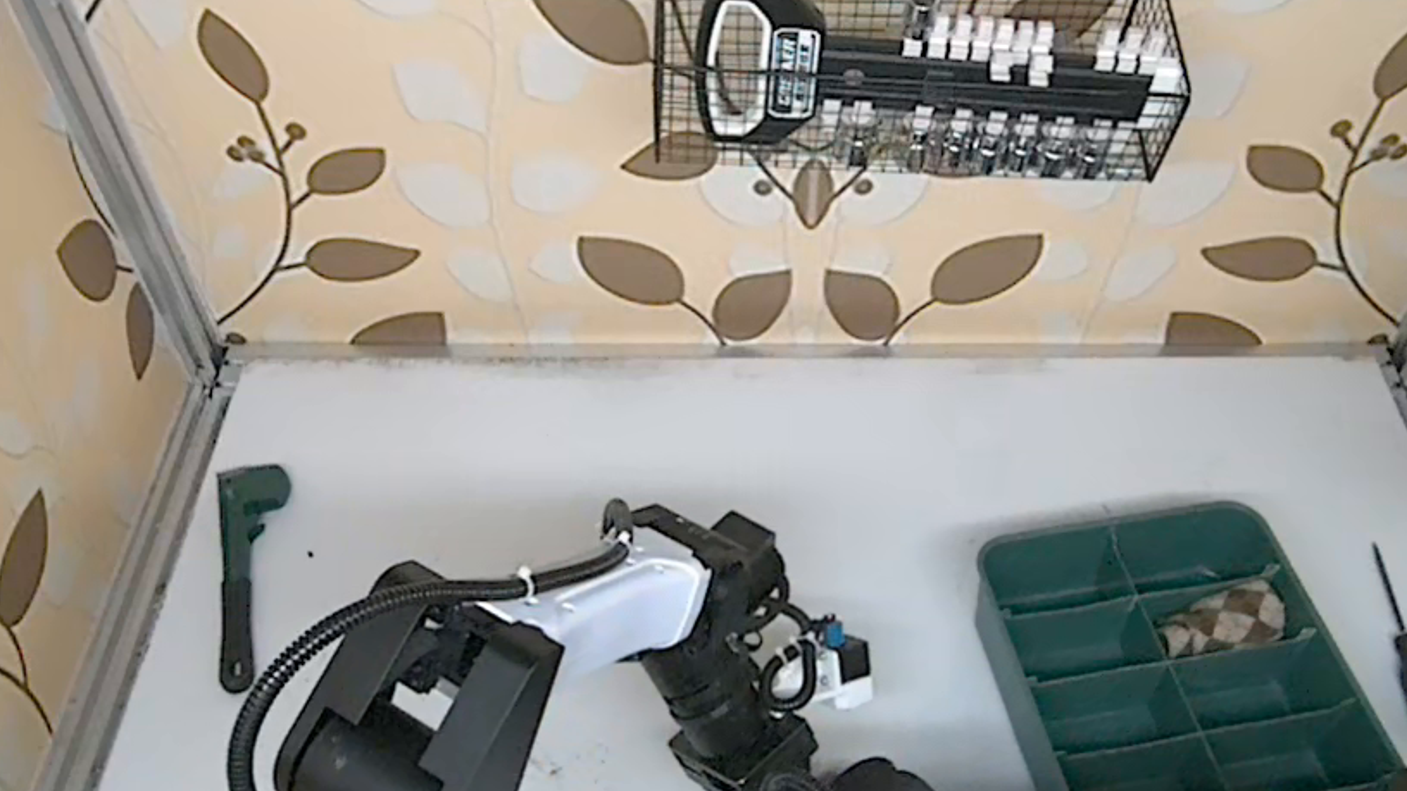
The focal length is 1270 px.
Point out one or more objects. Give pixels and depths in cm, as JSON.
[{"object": "beige argyle sock", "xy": [1245, 612], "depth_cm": 96.0}, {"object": "green pipe wrench black handle", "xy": [243, 490], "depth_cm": 110.7}]
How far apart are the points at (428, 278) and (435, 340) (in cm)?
8.2
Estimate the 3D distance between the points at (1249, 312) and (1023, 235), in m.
0.244
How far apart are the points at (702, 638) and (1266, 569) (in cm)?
48.9
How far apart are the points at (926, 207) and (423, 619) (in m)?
0.710
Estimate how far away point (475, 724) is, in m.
0.549
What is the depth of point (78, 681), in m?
1.056
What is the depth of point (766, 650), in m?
0.865
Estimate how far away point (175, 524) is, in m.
1.122
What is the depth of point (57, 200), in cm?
105.5
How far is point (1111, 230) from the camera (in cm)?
115.1
